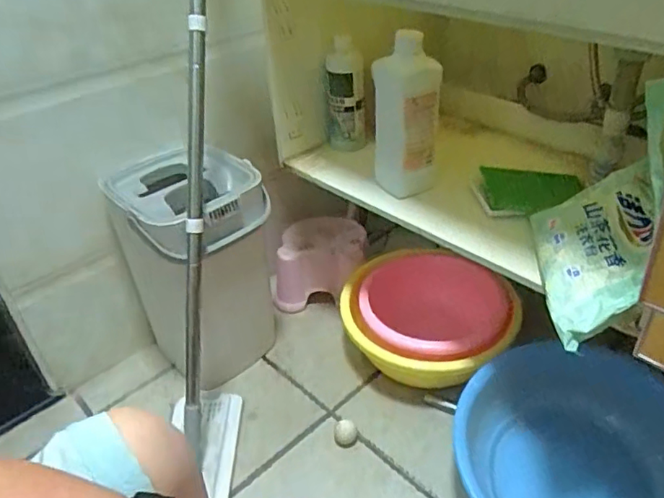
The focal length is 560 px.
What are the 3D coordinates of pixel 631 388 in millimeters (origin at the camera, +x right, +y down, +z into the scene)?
(449, 209, 812)

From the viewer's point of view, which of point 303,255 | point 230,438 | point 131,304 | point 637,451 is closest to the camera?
point 637,451

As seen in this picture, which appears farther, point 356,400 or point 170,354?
point 170,354

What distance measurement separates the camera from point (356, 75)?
37.05 inches

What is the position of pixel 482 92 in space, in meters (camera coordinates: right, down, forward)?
(0.299, -0.310, 1.092)

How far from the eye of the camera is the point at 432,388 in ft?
3.270

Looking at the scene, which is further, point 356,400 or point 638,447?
point 356,400

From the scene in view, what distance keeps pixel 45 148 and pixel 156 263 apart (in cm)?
26.6

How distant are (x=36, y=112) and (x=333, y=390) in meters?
0.668

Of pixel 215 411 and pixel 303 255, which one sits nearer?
pixel 215 411

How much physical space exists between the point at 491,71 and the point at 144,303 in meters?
0.786

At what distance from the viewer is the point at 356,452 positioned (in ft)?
3.048

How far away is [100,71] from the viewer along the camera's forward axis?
88.3 centimetres

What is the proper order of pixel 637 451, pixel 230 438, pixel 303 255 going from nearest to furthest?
pixel 637 451
pixel 230 438
pixel 303 255

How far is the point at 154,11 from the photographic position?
0.872 m

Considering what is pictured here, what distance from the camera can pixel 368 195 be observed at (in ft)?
2.899

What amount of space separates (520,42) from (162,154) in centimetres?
66.9

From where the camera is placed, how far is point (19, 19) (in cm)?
81.7

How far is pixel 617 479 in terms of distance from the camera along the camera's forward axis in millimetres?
793

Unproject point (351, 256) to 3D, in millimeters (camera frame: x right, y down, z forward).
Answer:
(42, 16, 1167)

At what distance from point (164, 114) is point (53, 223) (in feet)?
0.821

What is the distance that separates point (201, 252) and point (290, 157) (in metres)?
0.267

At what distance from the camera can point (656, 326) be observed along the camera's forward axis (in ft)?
2.239
